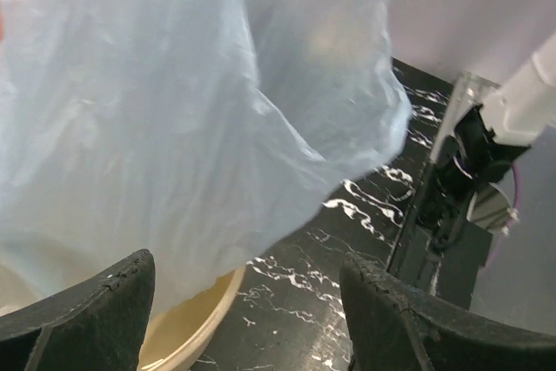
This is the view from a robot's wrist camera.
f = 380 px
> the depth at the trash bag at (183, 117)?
6.1 inches.
